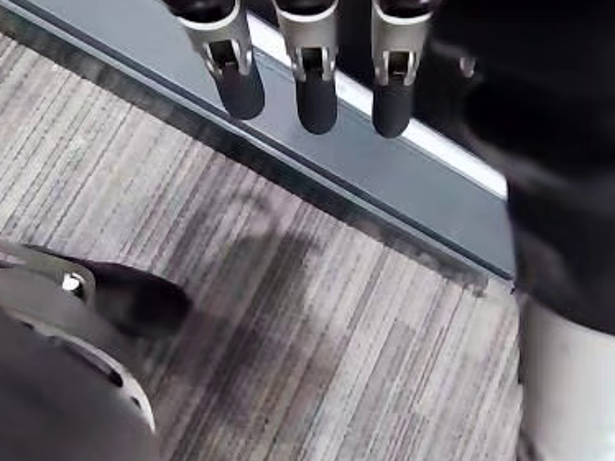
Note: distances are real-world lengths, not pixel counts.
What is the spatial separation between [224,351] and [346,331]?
0.458 ft

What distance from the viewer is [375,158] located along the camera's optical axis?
1.576ft

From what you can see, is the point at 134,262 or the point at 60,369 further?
the point at 134,262

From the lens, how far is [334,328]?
584 millimetres

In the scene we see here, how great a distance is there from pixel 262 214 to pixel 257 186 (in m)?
0.033

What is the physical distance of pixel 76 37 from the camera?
0.461 meters

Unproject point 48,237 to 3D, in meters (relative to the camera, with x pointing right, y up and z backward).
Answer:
(-0.264, -0.009, -0.554)

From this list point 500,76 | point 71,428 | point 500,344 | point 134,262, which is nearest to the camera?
point 500,76

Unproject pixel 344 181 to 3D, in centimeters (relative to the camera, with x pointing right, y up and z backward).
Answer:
(3.6, 4.6, -47.3)

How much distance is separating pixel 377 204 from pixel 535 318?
39.8cm

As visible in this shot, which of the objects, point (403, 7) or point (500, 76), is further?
point (403, 7)

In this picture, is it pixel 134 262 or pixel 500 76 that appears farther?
pixel 134 262

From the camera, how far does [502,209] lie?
1.634ft

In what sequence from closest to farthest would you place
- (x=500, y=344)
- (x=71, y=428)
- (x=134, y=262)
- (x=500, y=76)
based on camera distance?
1. (x=500, y=76)
2. (x=71, y=428)
3. (x=134, y=262)
4. (x=500, y=344)

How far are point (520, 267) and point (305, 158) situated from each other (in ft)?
1.288

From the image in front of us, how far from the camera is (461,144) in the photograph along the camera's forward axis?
0.496 metres

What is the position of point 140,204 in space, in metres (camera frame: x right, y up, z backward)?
(-0.179, 0.027, -0.572)

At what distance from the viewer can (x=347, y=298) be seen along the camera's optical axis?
59.1 cm

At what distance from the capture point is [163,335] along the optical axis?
21.89 inches

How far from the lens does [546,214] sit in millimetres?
68

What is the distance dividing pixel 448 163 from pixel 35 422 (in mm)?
445

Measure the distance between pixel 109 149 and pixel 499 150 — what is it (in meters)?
0.565

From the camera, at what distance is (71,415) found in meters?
0.120
